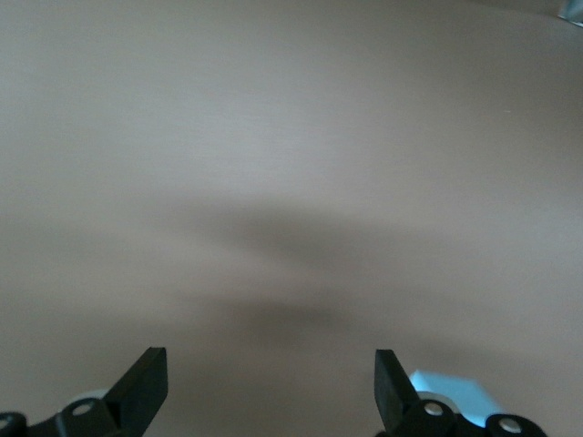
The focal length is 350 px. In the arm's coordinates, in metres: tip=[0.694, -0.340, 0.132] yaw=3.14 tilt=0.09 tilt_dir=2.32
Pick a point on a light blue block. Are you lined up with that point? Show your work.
Light blue block: pixel (475, 402)
Going straight down, the gripper lands at: (271, 267)
Gap right in the image: about 0.189 m
Gap up in the image: about -0.140 m
Image right, in the arm's axes = (cos(yaw), sin(yaw)) = (cos(3.14), sin(3.14)) = (-1.000, 0.002)
Image up, in the arm's axes = (-sin(yaw), cos(yaw)) = (-0.002, -1.000)
Move = gap right * image right + gap up * image up = 0.189 * (-1.000, 0.002) + (-0.140) * (-0.002, -1.000) = (-0.189, 0.140) m
Goal = tip + move = (0.694, -0.340) + (-0.189, 0.140) = (0.505, -0.200) m
Distance to move = sqrt((-0.189)^2 + 0.140^2) = 0.235 m
Lined up (within 0.02 m)? 0.235 >= 0.02, so no
